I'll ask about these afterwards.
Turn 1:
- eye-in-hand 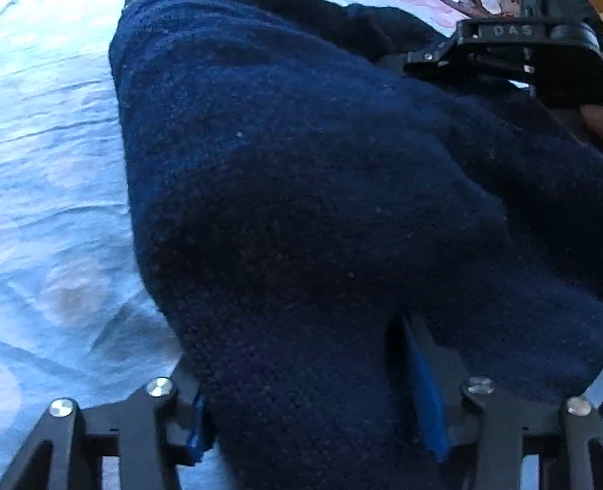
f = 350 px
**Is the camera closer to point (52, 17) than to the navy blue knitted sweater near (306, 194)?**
nope

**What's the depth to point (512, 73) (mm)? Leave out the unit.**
163

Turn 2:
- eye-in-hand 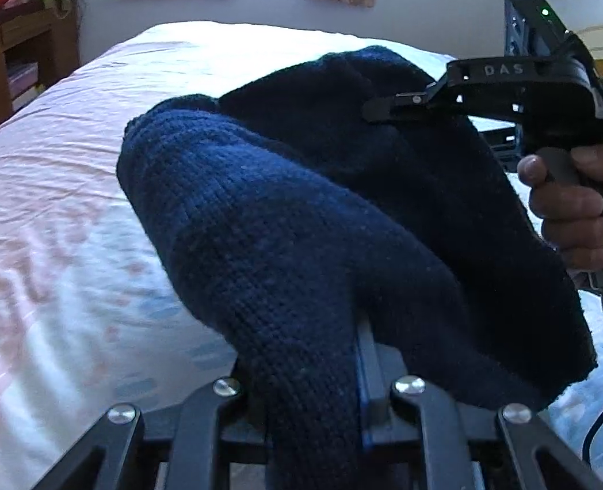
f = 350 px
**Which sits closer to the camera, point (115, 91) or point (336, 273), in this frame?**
point (336, 273)

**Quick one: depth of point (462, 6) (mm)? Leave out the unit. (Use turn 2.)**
1683

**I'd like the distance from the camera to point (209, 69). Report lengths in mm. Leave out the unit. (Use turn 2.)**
650

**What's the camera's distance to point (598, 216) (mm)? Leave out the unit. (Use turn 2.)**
137

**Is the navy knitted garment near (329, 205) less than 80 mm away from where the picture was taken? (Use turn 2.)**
nope

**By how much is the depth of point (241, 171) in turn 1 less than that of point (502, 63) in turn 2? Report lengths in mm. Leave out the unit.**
42

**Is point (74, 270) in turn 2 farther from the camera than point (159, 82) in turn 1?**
yep

